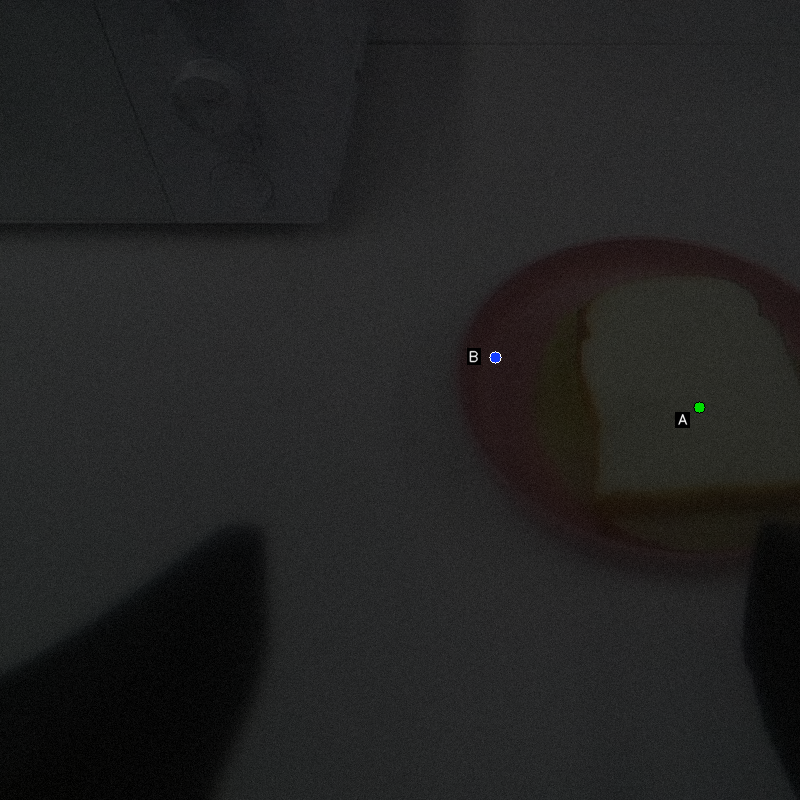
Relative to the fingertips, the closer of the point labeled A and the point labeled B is the point labeled A.
